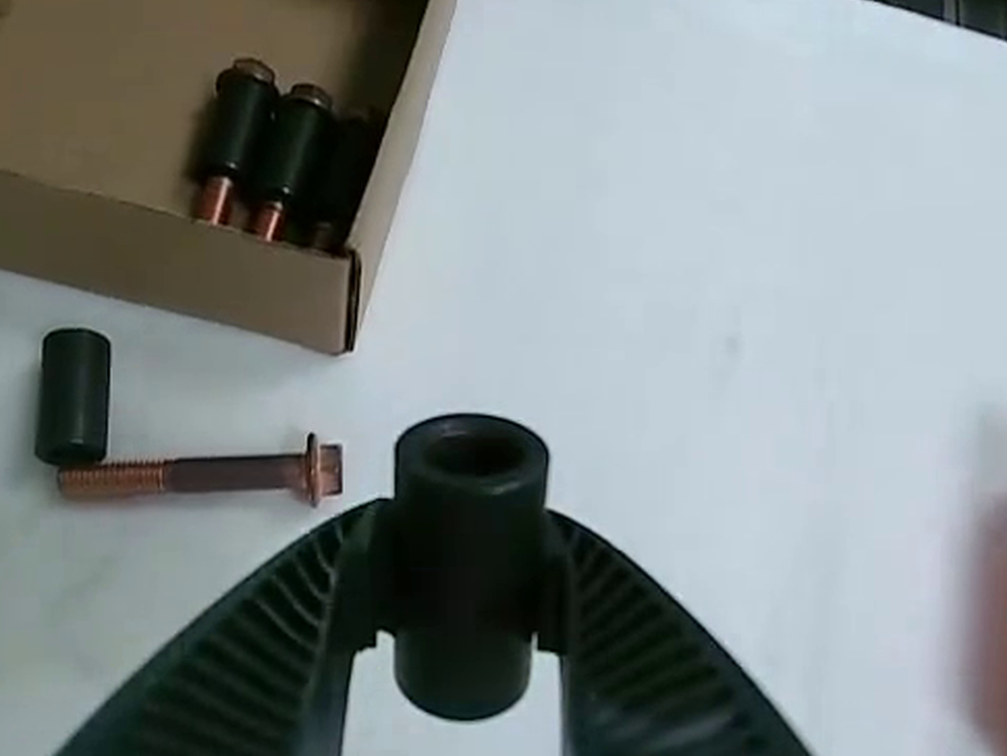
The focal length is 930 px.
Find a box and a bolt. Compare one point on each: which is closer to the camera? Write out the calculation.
Box: at (71, 32), depth ≈ 31.7 cm
Bolt: at (312, 472), depth ≈ 25.0 cm
Depths: 25.0 < 31.7
Closer: bolt
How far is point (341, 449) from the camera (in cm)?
26.0
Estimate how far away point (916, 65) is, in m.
0.38
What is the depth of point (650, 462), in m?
0.28
